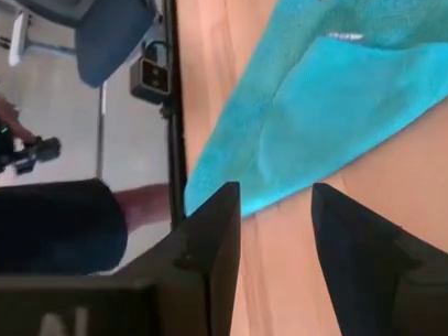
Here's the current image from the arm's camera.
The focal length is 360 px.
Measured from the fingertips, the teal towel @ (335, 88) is 8.7 in away.
